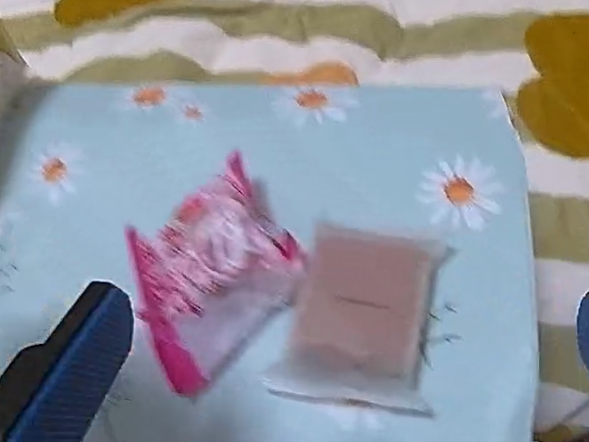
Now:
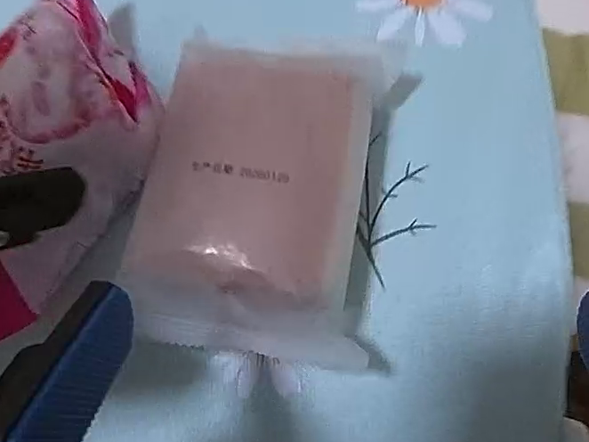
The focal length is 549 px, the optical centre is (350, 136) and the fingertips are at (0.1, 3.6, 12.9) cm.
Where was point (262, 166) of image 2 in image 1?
[371, 300]
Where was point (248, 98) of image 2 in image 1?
[359, 260]
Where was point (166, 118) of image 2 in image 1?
[310, 269]
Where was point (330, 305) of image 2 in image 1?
[406, 378]
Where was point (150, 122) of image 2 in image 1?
[301, 270]
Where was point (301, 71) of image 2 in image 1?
[391, 246]
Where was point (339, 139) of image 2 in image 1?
[412, 286]
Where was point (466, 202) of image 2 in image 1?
[479, 325]
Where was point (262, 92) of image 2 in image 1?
[367, 257]
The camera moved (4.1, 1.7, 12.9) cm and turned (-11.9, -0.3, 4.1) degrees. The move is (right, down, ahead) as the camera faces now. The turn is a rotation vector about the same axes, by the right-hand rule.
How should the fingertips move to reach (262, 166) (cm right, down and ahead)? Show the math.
Match in image 1: (371, 300)
Lens distortion: small
With the camera's turn undone = (371, 300) rotated by (11.9, 0.3, -4.1) degrees = (380, 180)
Parallax in x = 380 - 262 = 118 px
Pixels from centre = 380 - 350 = 30 px
Depth = (focal length * move right - pixels from centre * move ahead) / parallax = (549 * 4.1 - 30 * 12.9) / 118 = (2250.9 - 387) / 118 = 1863.9 / 118 = 15.8 cm
Right of the camera = (x - centre x) * depth / focal length = (262 - 350) * 15.8 / 549 = -2.5 cm
Down from the camera = (y - centre y) * depth / focal length = (166 - 136) * 15.8 / 549 = 0.9 cm
From the fingertips = (right, down, depth) - fingertips = (-2.5, 0.9, 15.8) - (0.1, 3.6, 12.9) = (-2.6, -2.7, 2.9) cm
Is that point where the fingertips would close? no
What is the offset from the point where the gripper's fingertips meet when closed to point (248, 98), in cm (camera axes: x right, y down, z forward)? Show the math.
Match in image 1: (359, 260)
Lens distortion: small
With the camera's turn undone = (359, 260) rotated by (11.9, 0.3, -4.1) degrees = (366, 143)
Parallax in x = 366 - 248 = 118 px
Pixels from centre = 366 - 350 = 16 px
Depth = (focal length * move right - pixels from centre * move ahead) / parallax = (549 * 4.1 - 16 * 12.9) / 118 = (2250.9 - 206.4) / 118 = 2044.5 / 118 = 17.3 cm
Right of the camera = (x - centre x) * depth / focal length = (248 - 350) * 17.3 / 549 = -3.2 cm
Down from the camera = (y - centre y) * depth / focal length = (98 - 136) * 17.3 / 549 = -1.2 cm
From the fingertips = (right, down, depth) - fingertips = (-3.2, -1.2, 17.3) - (0.1, 3.6, 12.9) = (-3.3, -4.8, 4.4) cm
Is that point where the fingertips would close? no
